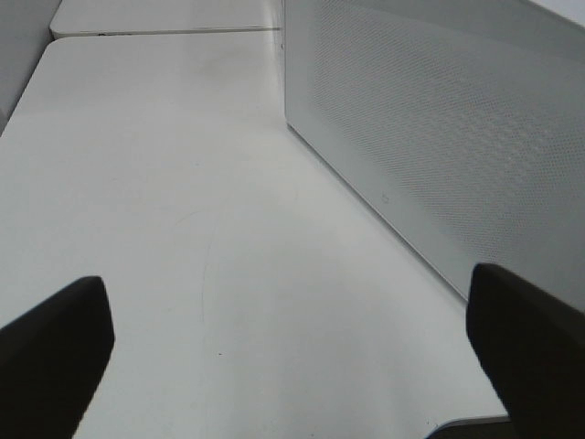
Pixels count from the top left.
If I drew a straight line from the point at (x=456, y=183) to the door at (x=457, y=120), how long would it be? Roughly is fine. 51 mm
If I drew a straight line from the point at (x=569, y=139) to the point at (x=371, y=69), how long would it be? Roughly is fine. 161 mm
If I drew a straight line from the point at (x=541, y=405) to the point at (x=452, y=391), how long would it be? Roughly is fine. 292 mm
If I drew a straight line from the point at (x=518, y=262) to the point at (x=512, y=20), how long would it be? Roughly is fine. 163 mm
